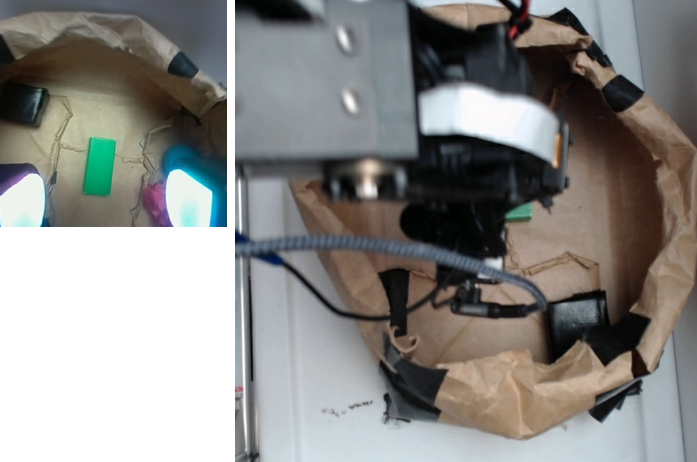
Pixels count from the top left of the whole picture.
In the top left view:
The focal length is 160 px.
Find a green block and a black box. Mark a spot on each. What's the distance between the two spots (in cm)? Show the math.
Green block: at (100, 166), depth: about 17.4 cm
Black box: at (21, 104), depth: about 17.7 cm
Gap in the image plane: about 11.1 cm
Depth gap = 17.7 - 17.4 = 0.3 cm
Straight-line distance = sqrt(gap in the image plane^2 + depth gap^2) = sqrt(11.1^2 + 0.3^2) = 11.1 cm
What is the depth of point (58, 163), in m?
0.18
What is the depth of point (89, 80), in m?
0.20
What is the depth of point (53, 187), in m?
0.17
